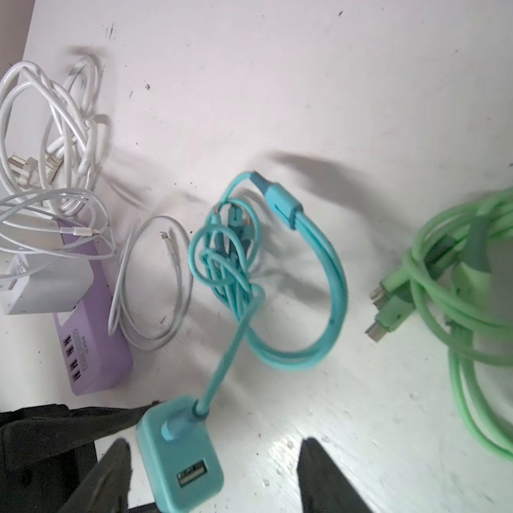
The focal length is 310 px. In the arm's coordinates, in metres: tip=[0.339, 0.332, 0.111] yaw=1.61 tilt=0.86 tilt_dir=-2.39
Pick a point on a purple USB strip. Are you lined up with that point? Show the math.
Purple USB strip: pixel (90, 319)
Spot straight below the gripper: (320, 394)
Error right in the image ~ -0.180 m
Error up in the image ~ 0.039 m
Image right, in the arm's axes = (cos(yaw), sin(yaw)) = (cos(1.61), sin(1.61)) = (-0.039, 0.999)
Image up, in the arm's axes = (-sin(yaw), cos(yaw)) = (-0.999, -0.039)
Move = error right * image right + error up * image up = -0.180 * (-0.039, 0.999) + 0.039 * (-0.999, -0.039) = (-0.032, -0.181) m
Goal = tip + move = (0.339, 0.332) + (-0.032, -0.181) = (0.307, 0.151) m
Length of the move = sqrt((-0.032)**2 + (-0.181)**2) = 0.184 m
Lined up (within 0.02 m)? 0.184 >= 0.02, so no
